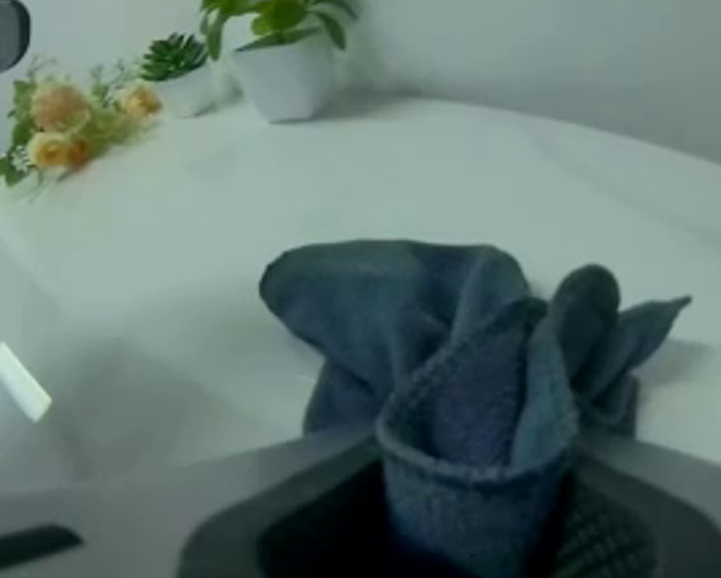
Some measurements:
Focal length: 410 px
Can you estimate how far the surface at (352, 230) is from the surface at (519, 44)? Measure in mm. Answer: The distance is about 197 millimeters.
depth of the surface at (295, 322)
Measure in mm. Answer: The depth is 155 millimeters.
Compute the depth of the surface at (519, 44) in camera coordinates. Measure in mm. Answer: It's roughly 253 millimeters from the lens.
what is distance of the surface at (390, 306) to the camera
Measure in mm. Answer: Its depth is about 131 millimeters.
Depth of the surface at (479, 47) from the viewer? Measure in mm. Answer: The camera is 272 millimeters from the surface at (479, 47).
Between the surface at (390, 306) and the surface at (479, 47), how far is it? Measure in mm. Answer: Just about 251 millimeters.
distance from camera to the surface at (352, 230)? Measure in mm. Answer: Depth: 215 millimeters.
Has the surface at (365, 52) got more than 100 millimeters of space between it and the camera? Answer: yes
